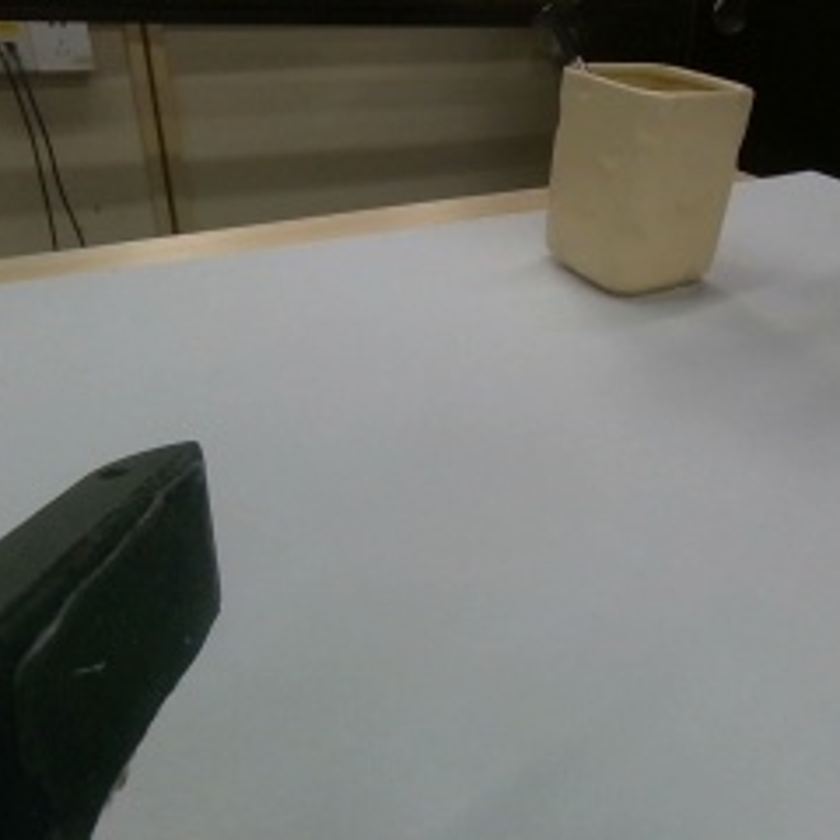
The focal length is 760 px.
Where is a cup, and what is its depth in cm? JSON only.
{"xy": [656, 117], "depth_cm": 36.7}
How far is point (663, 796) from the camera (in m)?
0.182
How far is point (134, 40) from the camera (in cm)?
127.5
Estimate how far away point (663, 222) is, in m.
0.400
